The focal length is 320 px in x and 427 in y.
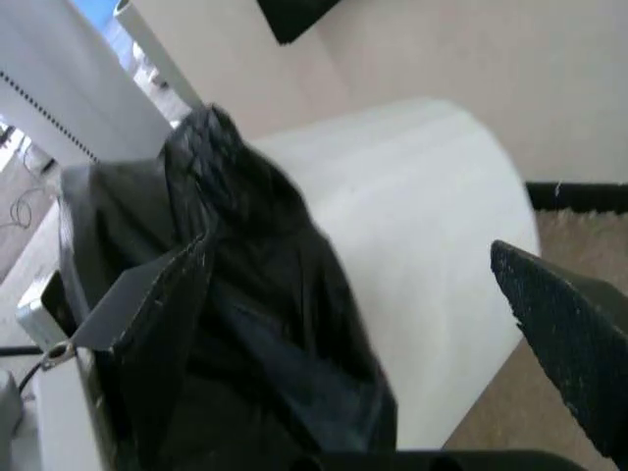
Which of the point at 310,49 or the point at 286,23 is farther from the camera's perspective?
the point at 310,49

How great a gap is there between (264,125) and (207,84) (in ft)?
0.531

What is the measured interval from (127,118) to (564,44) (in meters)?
1.372

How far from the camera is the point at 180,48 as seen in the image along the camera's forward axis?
0.753m

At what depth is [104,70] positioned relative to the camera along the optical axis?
3.976 ft

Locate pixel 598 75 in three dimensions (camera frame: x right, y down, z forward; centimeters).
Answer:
(37.8, -15.7, 40.8)

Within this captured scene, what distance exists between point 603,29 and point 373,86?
0.315m

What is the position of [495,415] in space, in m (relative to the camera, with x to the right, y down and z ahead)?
(0.299, 0.216, 0.502)

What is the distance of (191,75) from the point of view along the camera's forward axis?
806 mm

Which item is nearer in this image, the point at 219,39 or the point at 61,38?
the point at 219,39

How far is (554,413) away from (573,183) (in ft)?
0.947

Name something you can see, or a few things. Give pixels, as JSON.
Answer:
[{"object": "wrinkled bag", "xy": [235, 313]}]

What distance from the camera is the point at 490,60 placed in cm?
45.8

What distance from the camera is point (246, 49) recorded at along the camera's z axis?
0.661 m

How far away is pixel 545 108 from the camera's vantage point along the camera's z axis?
1.536ft

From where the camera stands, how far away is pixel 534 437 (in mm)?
466

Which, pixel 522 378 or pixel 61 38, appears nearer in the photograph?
pixel 522 378

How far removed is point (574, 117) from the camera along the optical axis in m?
0.459
